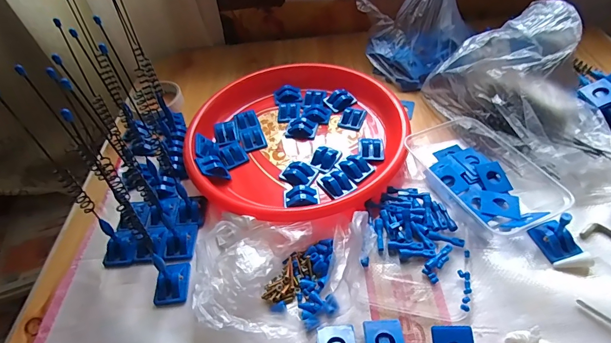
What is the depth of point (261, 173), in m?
0.495
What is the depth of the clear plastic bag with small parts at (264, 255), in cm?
37.0
